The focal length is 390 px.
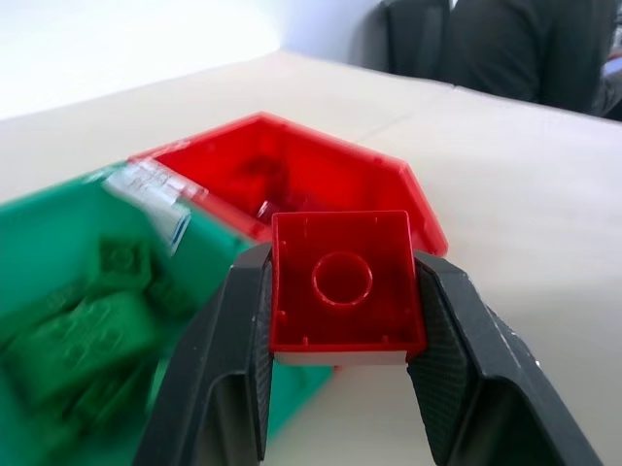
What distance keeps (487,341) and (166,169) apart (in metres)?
0.23

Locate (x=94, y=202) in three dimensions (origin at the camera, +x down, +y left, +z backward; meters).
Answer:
(-0.020, 0.130, -0.227)

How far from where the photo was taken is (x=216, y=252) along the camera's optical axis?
0.620ft

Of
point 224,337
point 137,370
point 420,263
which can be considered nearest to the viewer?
point 224,337

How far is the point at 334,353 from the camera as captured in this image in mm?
80

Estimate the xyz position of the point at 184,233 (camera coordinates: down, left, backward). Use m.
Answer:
(-0.001, 0.067, -0.202)

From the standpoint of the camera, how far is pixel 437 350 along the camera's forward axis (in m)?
0.07

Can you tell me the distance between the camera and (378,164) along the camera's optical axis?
25.3 centimetres

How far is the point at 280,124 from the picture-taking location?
0.30 meters

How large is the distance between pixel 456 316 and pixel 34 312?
0.758ft

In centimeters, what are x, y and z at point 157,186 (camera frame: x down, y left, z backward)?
(-2.8, 8.8, -21.8)

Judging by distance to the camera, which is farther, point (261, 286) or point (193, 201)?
point (193, 201)

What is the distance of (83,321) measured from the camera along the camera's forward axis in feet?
0.62

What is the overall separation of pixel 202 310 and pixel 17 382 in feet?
0.56

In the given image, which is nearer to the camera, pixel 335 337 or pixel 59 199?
pixel 335 337

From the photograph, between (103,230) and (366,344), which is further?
(103,230)

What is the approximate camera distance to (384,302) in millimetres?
84

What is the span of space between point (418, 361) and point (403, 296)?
0.01 meters

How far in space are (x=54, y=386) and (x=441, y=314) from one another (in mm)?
181

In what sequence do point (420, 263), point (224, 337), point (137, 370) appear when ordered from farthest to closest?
point (137, 370), point (420, 263), point (224, 337)

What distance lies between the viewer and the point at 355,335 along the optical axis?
0.270 ft

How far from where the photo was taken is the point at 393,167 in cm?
24.6
